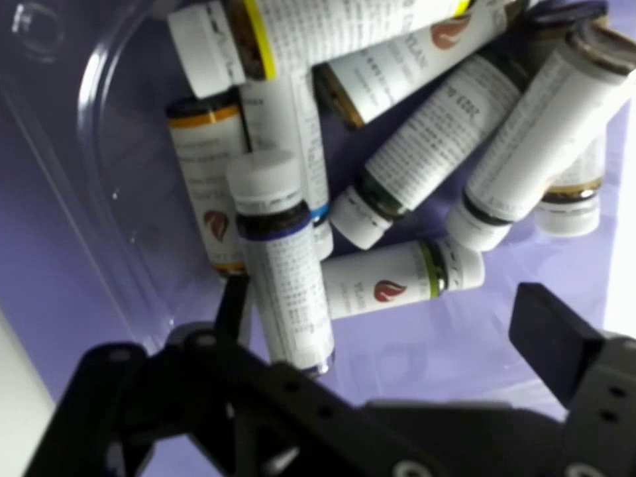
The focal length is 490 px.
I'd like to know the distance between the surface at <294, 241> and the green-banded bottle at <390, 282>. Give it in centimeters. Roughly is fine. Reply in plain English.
The Euclidean distance from the surface at <294, 241> to the green-banded bottle at <390, 282> measures 5 cm.
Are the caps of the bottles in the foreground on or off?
On
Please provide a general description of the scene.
Several small bottles with white printed labels lie in a loose pile in a clear plastic container on a purple surface. Black gripper parts are visible along the lower edge of the image.
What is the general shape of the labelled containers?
Cylindrical
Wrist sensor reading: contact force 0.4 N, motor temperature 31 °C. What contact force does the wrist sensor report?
0.4 N
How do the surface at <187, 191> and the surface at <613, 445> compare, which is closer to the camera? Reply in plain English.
The nearer to the camera, of the surface at <187, 191> and the surface at <613, 445>, is the surface at <613, 445>.
